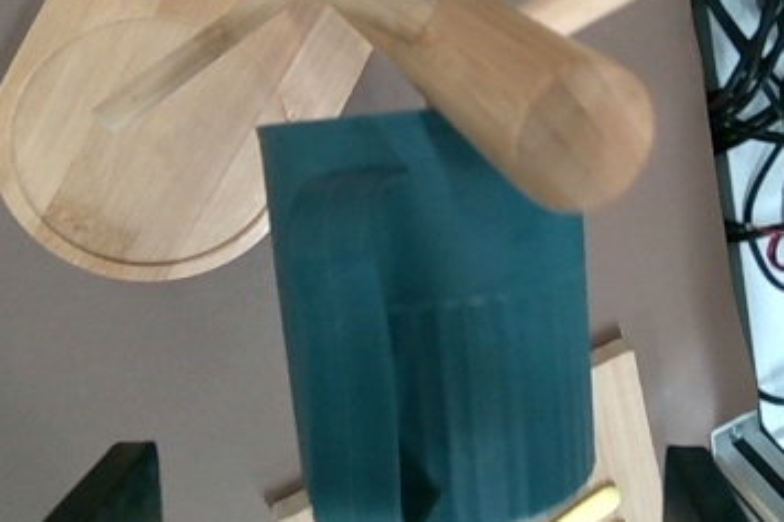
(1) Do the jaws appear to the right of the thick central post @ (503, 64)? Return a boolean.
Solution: False
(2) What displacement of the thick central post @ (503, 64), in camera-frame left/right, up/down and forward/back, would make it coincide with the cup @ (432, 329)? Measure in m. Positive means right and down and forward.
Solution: (-0.013, 0.048, 0.035)
